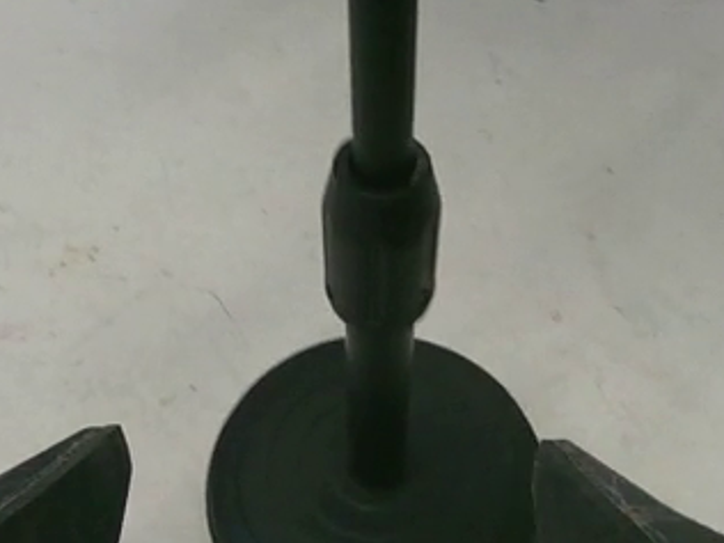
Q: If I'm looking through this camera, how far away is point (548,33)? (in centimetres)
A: 43.7 centimetres
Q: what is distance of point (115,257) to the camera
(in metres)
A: 0.352 metres
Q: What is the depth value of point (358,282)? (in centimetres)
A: 19.0 centimetres
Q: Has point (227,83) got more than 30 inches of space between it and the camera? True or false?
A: false
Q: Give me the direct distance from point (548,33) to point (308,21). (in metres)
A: 0.114 metres
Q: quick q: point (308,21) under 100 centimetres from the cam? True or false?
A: true
